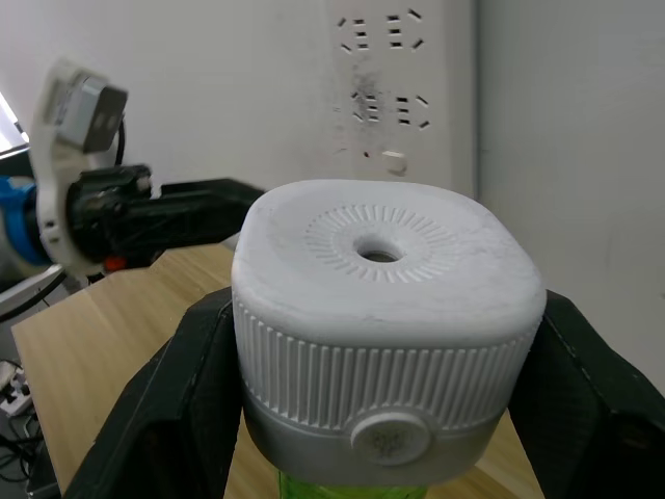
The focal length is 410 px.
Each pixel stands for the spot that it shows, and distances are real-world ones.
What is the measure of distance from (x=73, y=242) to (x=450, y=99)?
21.4 centimetres

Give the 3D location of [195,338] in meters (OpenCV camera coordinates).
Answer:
(-0.024, 0.015, 0.071)

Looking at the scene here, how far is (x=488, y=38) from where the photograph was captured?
209 millimetres

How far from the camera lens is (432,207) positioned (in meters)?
0.097

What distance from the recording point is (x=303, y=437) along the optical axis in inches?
2.76

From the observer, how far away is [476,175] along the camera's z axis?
23.6cm

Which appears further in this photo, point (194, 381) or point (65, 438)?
point (65, 438)

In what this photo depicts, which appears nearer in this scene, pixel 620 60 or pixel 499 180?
pixel 620 60

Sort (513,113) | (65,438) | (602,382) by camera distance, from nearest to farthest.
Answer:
1. (602,382)
2. (513,113)
3. (65,438)

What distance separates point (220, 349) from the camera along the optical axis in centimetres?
7.3

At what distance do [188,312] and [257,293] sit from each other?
0.023 metres

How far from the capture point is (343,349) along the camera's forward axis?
0.198ft

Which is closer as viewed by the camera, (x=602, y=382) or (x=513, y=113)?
(x=602, y=382)

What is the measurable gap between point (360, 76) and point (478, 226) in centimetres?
19.7

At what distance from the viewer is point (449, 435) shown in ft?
0.230

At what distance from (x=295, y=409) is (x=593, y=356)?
5.0 cm

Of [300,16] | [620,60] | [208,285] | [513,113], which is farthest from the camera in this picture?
[208,285]

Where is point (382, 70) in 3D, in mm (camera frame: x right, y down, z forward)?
(30, -107, 239)

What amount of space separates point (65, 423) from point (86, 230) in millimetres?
286

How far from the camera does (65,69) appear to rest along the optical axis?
19.3 centimetres

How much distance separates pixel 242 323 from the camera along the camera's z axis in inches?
2.65

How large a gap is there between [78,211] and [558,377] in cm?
21.9

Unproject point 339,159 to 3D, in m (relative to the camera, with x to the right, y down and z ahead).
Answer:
(0.006, -0.078, 0.346)
